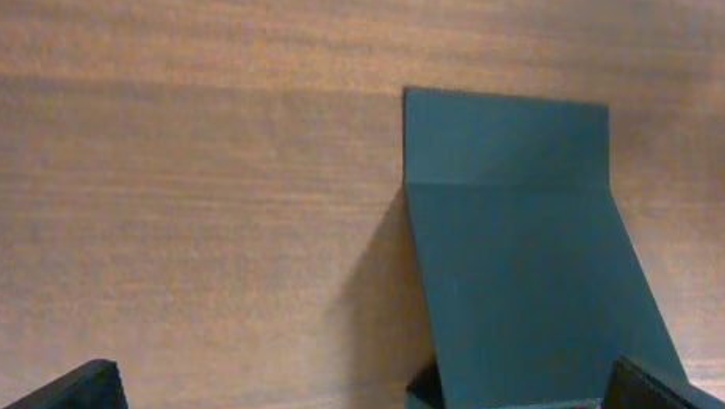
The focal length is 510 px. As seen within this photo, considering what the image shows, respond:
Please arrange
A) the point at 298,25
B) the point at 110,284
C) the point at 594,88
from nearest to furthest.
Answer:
1. the point at 110,284
2. the point at 298,25
3. the point at 594,88

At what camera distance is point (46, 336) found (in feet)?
1.143

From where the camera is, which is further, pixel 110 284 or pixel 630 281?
pixel 630 281

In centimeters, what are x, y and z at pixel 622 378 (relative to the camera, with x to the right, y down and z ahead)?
(4.7, 3.1, 9.0)

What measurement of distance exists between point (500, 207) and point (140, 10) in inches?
12.70

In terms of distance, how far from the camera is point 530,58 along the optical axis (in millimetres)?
460

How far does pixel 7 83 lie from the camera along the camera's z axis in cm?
35.3

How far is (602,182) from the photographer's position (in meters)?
0.470

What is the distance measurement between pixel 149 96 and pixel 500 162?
11.40 inches

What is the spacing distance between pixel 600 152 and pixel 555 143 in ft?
0.163

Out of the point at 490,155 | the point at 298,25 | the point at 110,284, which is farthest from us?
the point at 490,155

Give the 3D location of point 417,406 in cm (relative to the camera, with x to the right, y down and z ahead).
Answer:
(4.2, 15.4, 38.6)

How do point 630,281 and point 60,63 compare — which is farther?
point 630,281

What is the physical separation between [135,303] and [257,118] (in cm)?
16.2

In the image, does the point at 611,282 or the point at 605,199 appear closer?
the point at 611,282

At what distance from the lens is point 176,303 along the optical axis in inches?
14.60

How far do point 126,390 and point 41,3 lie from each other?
281 mm

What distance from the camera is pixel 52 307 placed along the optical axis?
0.351 metres

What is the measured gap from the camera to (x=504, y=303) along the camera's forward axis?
1.252ft

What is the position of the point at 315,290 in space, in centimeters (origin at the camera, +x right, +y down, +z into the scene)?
(-3.6, 6.7, 39.7)

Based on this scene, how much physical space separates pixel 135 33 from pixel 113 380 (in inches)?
13.66

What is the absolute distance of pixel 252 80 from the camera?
1.300 ft

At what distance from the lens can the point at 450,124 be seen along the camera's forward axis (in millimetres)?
435
